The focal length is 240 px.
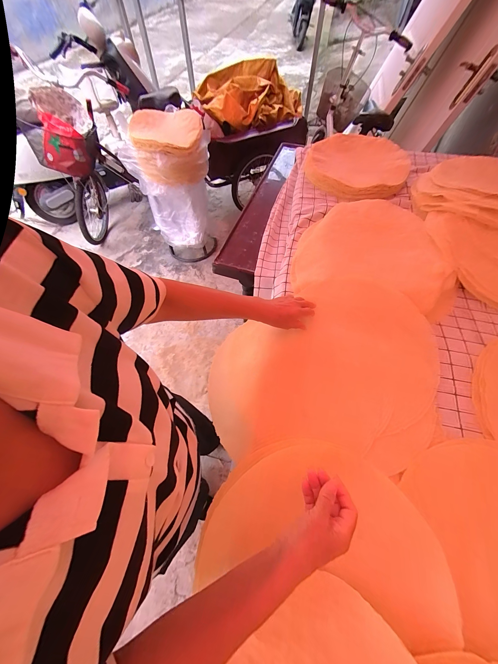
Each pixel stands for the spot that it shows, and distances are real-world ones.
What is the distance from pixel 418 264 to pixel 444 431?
0.40 meters

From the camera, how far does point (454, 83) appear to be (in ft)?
3.41

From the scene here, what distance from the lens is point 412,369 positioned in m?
0.51

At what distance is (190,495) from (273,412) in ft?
0.66

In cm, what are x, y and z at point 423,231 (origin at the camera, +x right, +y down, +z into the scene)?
(48.8, -28.0, 65.8)

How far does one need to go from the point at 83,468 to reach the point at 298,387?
392 millimetres

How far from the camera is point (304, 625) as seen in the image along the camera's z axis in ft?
1.08

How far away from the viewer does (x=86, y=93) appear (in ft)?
5.43

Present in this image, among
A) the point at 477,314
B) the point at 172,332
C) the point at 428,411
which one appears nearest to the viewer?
the point at 428,411

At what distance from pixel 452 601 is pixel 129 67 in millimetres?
2779

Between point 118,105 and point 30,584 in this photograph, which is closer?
point 30,584

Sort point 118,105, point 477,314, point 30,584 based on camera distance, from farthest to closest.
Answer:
point 118,105 > point 477,314 > point 30,584

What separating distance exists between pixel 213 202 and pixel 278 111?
816 mm

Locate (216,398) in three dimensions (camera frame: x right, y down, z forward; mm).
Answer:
(-73, 150, 536)

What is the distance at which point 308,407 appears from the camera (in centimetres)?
47.1

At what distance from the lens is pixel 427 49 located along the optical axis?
100.8 cm

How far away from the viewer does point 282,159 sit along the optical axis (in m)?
1.03

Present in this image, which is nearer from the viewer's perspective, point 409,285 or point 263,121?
point 409,285

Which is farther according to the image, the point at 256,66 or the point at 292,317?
the point at 256,66

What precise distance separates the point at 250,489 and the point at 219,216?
2155mm

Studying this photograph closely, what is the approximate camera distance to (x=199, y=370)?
4.411 ft

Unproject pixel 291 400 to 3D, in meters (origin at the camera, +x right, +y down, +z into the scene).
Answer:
(0.087, 0.140, 0.482)

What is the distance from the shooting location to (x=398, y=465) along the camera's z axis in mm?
425
